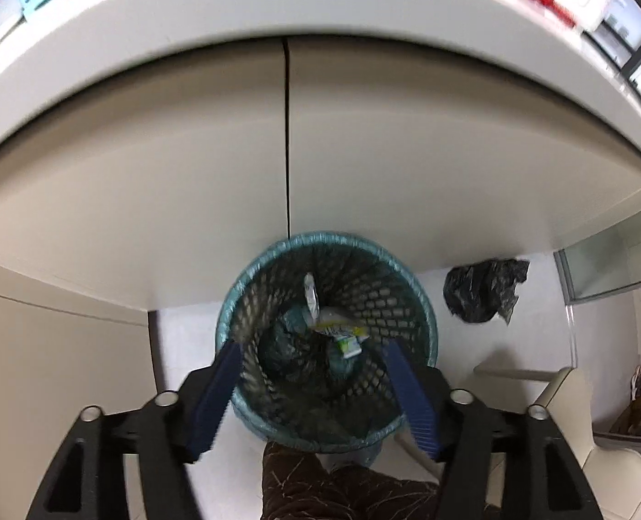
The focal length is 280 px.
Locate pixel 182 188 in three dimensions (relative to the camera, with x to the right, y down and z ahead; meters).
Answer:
(-0.113, -0.061, 0.209)

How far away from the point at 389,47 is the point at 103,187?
22.3 centimetres

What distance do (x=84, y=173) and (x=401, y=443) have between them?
37.99 inches

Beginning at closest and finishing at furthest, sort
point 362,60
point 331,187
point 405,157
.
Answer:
point 362,60
point 405,157
point 331,187

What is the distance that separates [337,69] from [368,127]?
5.9cm

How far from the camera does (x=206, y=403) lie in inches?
2.87

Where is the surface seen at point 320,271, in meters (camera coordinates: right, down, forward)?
(0.001, 0.018, 0.442)

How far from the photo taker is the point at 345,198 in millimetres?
289

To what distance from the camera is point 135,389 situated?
1.773 feet

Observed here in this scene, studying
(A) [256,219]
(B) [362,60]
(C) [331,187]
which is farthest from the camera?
(A) [256,219]

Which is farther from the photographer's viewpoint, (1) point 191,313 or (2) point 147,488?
(1) point 191,313

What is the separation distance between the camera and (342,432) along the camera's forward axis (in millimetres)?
316

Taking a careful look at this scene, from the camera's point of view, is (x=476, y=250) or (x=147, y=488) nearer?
(x=147, y=488)

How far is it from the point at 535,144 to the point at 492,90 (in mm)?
111

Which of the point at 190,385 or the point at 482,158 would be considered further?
the point at 482,158

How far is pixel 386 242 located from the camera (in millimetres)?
463

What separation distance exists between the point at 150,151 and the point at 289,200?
0.475 ft

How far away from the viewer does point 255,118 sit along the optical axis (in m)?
0.157

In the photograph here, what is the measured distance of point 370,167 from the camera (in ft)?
0.767

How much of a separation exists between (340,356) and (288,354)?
0.340 feet

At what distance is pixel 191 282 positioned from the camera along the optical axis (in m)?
0.491

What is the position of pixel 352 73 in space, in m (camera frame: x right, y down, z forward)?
(0.019, -0.105, 0.133)

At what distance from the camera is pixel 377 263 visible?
0.388 m
